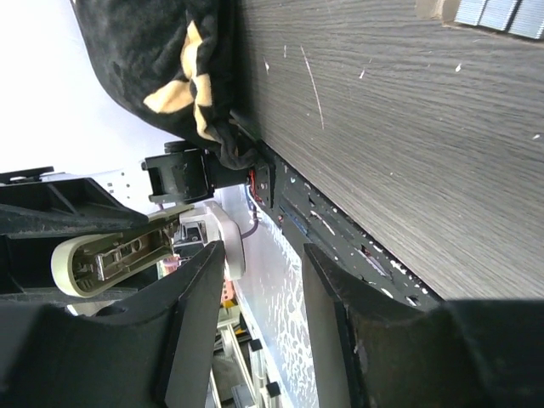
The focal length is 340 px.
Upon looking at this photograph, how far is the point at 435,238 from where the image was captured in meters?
0.197

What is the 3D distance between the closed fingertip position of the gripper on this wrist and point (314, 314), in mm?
49

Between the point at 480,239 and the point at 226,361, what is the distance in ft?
15.260

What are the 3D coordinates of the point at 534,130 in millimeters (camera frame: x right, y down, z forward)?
(108, -31, 134)

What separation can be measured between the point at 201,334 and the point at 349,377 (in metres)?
0.048

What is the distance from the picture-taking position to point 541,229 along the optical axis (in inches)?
5.47

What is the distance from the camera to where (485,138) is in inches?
6.05

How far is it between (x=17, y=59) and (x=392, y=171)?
70.6 cm

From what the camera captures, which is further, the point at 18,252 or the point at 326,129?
the point at 326,129

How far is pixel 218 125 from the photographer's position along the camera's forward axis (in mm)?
447

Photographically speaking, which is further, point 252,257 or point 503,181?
point 252,257

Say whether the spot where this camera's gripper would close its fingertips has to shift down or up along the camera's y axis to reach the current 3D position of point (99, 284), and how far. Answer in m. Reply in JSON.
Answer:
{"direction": "down", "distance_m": 0.020}

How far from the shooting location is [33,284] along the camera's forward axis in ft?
0.567

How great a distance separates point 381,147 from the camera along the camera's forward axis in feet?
0.745

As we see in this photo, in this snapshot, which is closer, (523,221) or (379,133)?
(523,221)

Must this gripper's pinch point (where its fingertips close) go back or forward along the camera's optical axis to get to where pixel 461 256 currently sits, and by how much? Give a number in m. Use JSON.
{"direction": "forward", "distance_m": 0.033}

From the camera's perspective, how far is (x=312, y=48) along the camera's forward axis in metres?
0.285

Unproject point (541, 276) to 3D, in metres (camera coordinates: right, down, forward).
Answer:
(0.119, 0.030, 0.143)

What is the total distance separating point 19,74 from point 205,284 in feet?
2.385

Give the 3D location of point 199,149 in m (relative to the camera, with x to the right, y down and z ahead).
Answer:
(-0.095, -0.082, 0.468)

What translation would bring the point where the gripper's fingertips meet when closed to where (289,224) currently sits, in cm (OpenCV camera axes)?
(3.0, 0.4, 27.2)

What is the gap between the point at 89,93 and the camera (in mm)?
662

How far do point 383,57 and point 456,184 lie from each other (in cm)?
9.1

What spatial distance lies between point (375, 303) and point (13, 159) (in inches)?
31.09

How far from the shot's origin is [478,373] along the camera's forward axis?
0.103 feet

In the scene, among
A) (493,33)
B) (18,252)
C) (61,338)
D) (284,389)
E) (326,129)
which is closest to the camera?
(61,338)

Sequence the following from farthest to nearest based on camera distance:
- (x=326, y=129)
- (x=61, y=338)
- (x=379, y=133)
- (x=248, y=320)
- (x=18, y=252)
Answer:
(x=248, y=320)
(x=326, y=129)
(x=379, y=133)
(x=18, y=252)
(x=61, y=338)
